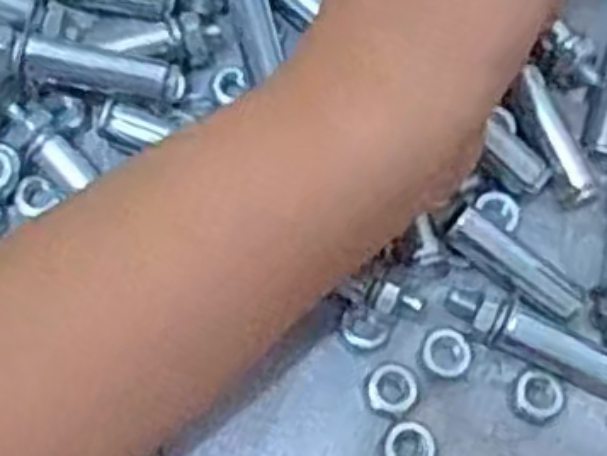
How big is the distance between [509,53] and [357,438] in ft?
0.34

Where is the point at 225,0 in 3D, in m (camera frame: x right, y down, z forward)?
(-0.023, -0.067, 0.301)

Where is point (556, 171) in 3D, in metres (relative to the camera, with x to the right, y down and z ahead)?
(0.070, -0.016, 0.292)

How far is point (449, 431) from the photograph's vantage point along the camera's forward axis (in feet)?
0.88

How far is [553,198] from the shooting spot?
294 millimetres

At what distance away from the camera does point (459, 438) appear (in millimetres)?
267

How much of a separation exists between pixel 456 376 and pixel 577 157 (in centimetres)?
7.2

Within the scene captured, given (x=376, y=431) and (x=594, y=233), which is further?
(x=594, y=233)

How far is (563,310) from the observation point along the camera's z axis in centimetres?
27.8

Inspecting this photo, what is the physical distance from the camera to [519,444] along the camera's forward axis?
27.0cm

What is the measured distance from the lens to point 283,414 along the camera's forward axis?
0.867ft

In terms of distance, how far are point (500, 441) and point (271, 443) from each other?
5.8cm

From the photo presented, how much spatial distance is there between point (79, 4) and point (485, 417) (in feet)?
0.53

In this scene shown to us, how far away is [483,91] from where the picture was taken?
0.22m

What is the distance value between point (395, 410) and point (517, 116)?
0.301 ft

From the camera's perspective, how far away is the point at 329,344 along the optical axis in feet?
0.89

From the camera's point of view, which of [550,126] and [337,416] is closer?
[337,416]

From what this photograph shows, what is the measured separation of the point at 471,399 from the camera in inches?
10.63

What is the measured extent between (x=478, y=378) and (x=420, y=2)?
107 millimetres

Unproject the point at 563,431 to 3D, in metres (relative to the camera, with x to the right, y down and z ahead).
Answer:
(0.066, 0.052, 0.272)
